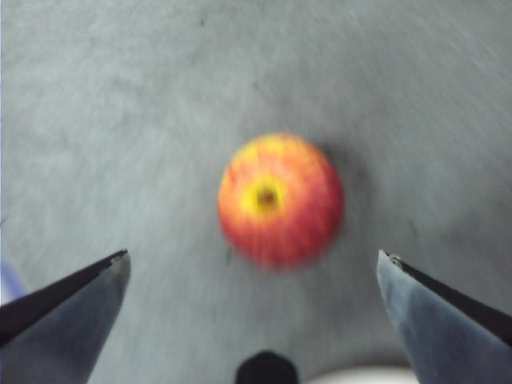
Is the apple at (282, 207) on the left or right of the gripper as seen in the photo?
right
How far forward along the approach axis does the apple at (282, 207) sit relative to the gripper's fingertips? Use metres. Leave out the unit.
0.049
